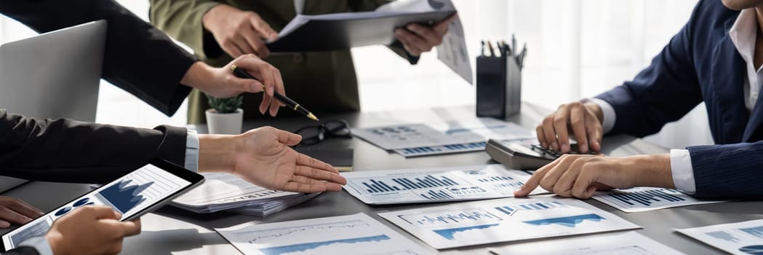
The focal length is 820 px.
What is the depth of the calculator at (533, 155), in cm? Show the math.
Edges: (485, 148), (582, 153)
Physical span: about 18.8 cm
Span in the image = sqrt((582 - 485)^2 + (153 - 148)^2) = 97 px
Distance from the camera = focal length * physical span / span in the image = 820 * 18.8 / 97 = 158.9 cm
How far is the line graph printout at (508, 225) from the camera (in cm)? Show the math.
Edges: (379, 213), (639, 226)
Physical span: about 38.4 cm
Span in the image = sqrt((639 - 379)^2 + (226 - 213)^2) = 260 px
Distance from the camera = focal length * physical span / span in the image = 820 * 38.4 / 260 = 121.1 cm
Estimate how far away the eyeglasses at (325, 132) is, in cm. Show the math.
Edges: (295, 133), (346, 122)
Physical span: about 11.9 cm
Span in the image = sqrt((346 - 295)^2 + (133 - 122)^2) = 52 px
Distance from the camera = focal length * physical span / span in the image = 820 * 11.9 / 52 = 187.7 cm
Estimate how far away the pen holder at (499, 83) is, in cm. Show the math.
Edges: (499, 56), (499, 119)
Physical span: about 15.7 cm
Span in the image = 119 - 56 = 63 px
Distance from the camera = focal length * physical span / span in the image = 820 * 15.7 / 63 = 204.3 cm
